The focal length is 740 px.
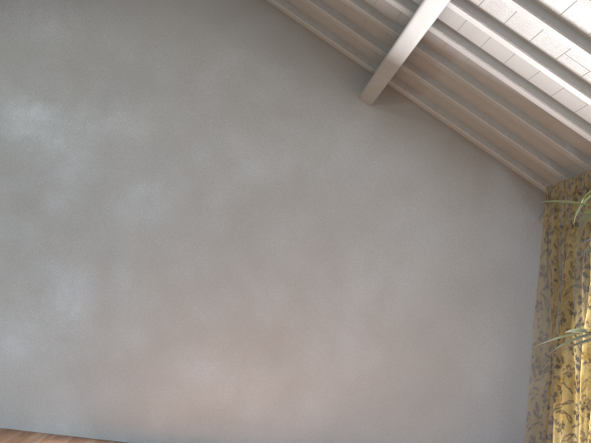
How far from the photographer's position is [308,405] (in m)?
6.36

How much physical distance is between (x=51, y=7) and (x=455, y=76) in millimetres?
3602

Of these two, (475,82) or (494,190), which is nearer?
(475,82)

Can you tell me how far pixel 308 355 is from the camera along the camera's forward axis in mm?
6419

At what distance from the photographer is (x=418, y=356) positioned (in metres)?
6.52

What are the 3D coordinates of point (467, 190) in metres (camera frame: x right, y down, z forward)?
(1.57, -0.29, 6.75)

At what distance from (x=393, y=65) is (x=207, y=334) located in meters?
2.73

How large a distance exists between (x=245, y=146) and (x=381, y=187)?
128cm

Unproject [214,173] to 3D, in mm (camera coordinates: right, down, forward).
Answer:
(-714, -424, 6521)

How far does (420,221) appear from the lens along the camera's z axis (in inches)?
263

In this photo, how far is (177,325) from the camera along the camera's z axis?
6.33m

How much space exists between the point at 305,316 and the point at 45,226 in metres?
2.35

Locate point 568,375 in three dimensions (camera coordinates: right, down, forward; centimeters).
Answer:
(848, 481, 2307)

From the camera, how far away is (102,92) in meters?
6.50

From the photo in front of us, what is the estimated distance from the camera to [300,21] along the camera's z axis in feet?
21.4

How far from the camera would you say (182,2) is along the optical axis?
6683mm

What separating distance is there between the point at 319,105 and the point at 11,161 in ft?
8.98

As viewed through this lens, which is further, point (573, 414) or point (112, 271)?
point (573, 414)

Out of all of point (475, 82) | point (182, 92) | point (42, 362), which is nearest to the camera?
point (475, 82)

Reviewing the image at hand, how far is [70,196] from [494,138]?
371 cm

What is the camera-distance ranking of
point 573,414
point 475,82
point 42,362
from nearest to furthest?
point 475,82 → point 42,362 → point 573,414

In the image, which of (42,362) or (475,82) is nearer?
(475,82)

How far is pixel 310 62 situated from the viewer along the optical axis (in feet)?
22.1
